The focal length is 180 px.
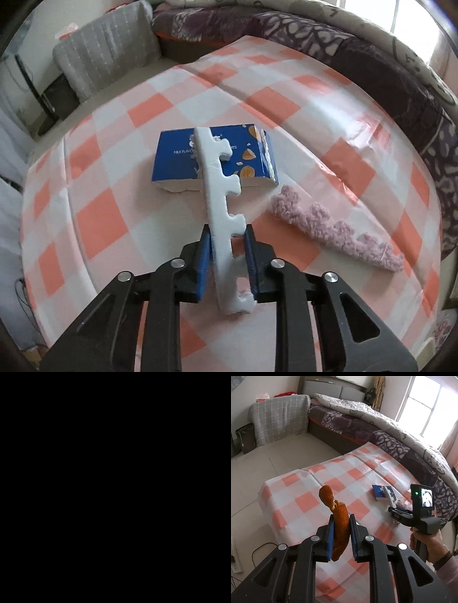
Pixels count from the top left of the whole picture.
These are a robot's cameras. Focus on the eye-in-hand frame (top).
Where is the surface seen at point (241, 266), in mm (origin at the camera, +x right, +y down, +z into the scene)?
(8, 50, 103)

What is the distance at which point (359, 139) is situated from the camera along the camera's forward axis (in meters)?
0.165

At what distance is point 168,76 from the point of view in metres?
0.249

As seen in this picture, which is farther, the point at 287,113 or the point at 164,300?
the point at 287,113

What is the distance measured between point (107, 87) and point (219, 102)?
1.139 metres

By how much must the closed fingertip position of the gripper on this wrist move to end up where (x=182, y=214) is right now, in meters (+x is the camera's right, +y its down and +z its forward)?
(-0.039, -0.014, 0.011)

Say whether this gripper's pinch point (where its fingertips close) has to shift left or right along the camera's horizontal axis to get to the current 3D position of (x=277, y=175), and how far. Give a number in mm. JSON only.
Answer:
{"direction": "right", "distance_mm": 41}

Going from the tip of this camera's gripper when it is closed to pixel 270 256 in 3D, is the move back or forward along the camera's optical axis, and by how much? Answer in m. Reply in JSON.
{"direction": "back", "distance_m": 0.041}

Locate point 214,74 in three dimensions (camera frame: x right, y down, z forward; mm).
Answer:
(-24, -178, 236)

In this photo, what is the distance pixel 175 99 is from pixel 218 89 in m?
0.059

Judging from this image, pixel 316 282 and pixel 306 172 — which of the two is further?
pixel 306 172

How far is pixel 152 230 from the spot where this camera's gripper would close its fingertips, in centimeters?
6.5

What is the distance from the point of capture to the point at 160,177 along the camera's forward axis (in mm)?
136

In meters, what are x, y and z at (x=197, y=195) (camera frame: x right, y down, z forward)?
(-0.027, 0.007, 0.147)

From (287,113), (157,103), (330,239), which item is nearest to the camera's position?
(330,239)

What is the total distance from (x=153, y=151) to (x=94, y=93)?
1176 millimetres

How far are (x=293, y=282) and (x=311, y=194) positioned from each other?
0.313 ft

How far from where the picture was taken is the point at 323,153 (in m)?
0.159

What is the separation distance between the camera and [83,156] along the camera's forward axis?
177mm

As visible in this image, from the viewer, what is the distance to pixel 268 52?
0.291 m

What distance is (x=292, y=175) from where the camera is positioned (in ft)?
0.496

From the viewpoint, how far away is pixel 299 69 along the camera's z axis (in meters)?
0.246

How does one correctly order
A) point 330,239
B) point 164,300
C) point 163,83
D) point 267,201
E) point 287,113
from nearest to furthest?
1. point 164,300
2. point 330,239
3. point 267,201
4. point 287,113
5. point 163,83

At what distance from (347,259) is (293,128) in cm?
14.1

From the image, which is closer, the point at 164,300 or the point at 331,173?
the point at 164,300

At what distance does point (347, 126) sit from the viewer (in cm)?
17.5

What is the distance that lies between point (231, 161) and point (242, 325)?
0.126 meters
